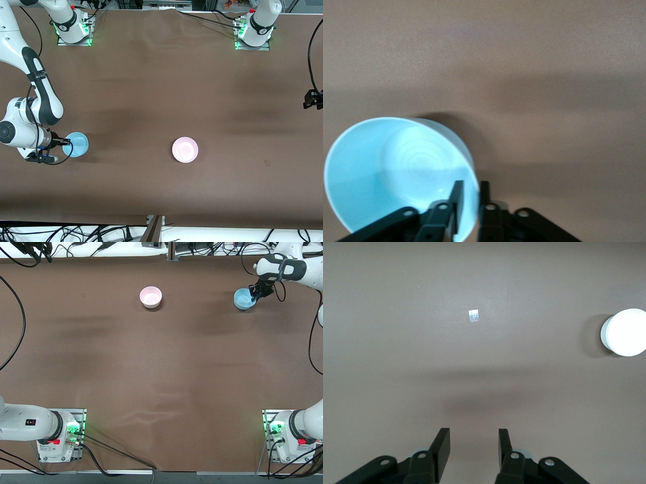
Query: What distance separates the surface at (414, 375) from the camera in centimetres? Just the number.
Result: 54.2
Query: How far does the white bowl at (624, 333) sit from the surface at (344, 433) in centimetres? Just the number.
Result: 83.1
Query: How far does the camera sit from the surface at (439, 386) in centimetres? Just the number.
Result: 54.8
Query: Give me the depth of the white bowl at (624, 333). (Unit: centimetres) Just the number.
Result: 51.0
